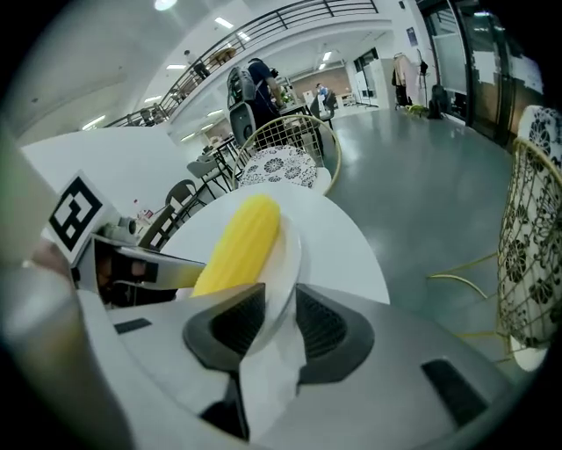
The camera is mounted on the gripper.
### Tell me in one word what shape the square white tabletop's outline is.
Round

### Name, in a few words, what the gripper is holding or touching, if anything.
A white object, possibly a knife

### which is nearer, the corn located at (239, 244) or the point at (301, 106)
corn located at (239, 244)

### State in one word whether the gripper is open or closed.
Closed

